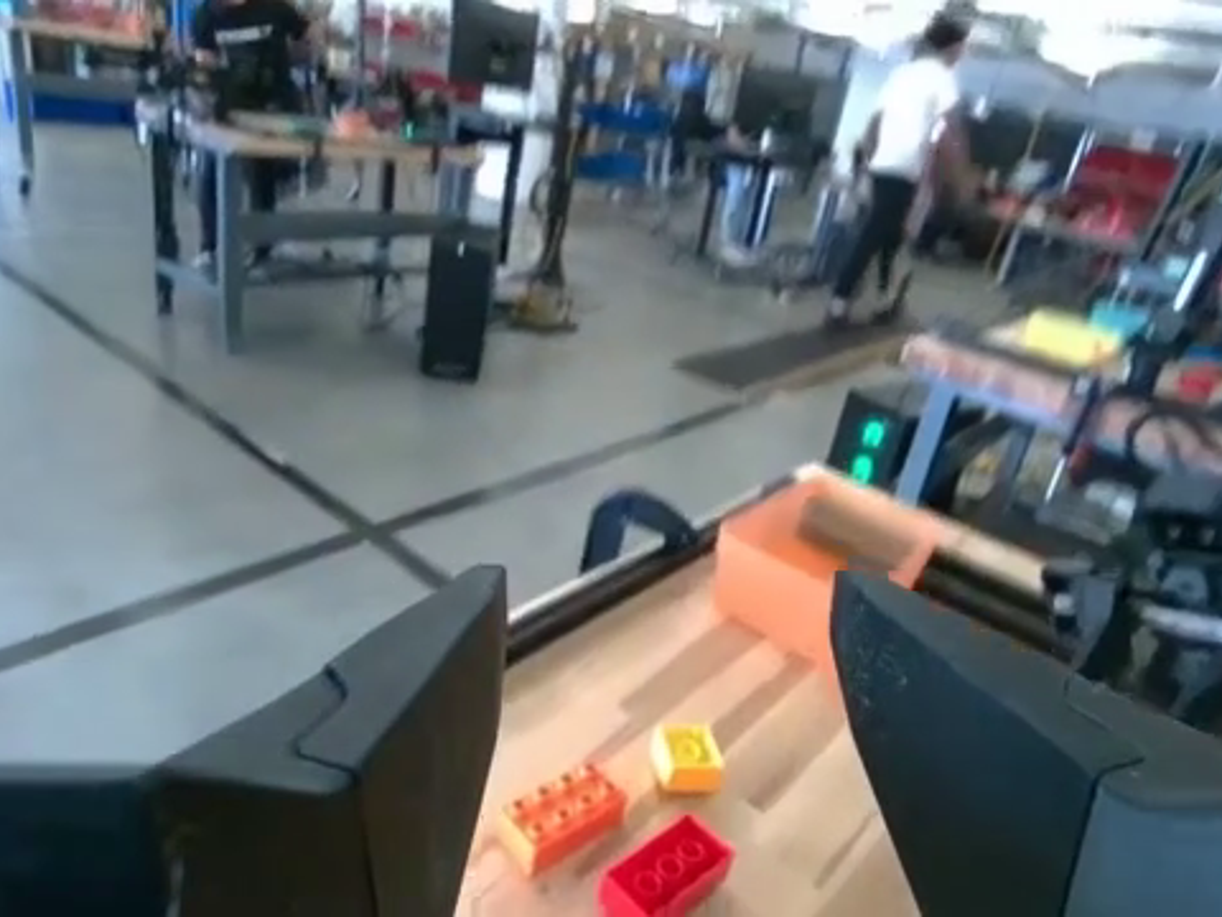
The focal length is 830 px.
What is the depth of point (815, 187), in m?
5.552
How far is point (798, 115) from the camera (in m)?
5.181
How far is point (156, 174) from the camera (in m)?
3.558
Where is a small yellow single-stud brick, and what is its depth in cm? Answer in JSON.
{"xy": [686, 752], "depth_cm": 47.7}
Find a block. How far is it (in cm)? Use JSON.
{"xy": [561, 816], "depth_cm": 41.8}
